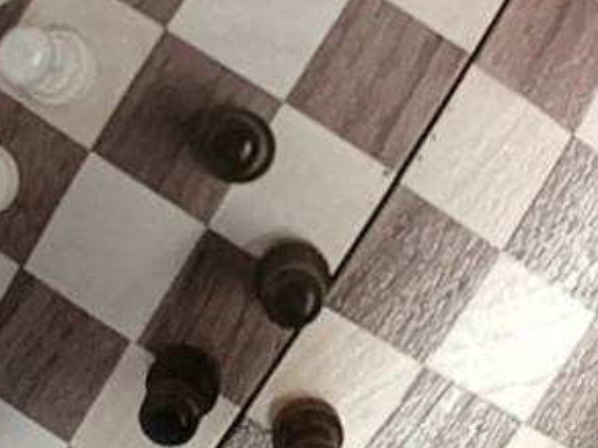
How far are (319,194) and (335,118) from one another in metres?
0.02

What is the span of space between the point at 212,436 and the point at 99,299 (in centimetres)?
4.0

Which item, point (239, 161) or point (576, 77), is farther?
point (576, 77)

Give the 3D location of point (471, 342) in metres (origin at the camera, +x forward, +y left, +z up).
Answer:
(0.150, -0.038, -0.027)

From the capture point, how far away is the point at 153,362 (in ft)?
0.48

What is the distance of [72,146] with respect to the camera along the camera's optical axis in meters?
0.14

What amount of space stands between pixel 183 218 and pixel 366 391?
0.180 ft

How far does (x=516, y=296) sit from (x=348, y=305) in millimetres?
38

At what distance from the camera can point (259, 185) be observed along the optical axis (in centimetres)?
14.4

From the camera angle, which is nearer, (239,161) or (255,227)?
(239,161)

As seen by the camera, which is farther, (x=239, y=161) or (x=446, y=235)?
(x=446, y=235)

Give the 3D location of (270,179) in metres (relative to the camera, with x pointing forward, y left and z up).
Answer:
(0.144, 0.006, 0.009)

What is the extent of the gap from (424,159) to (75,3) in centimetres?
8.3

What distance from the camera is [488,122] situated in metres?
0.14

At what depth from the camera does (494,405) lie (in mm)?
153

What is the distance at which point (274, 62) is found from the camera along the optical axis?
14.2cm

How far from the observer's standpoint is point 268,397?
0.490 ft

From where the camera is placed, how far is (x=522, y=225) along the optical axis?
0.15 metres

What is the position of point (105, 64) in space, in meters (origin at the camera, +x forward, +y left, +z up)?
(0.141, 0.041, 0.034)

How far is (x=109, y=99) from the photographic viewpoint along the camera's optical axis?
0.14 meters

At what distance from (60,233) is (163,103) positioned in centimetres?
3.6
